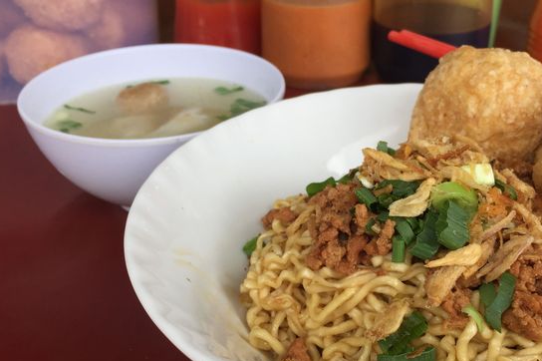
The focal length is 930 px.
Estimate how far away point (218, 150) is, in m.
0.362
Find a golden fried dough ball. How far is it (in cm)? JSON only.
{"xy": [487, 102], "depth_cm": 34.3}
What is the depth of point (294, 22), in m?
0.484
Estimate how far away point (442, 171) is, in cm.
32.2
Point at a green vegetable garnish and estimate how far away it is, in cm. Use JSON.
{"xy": [500, 300], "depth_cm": 30.0}
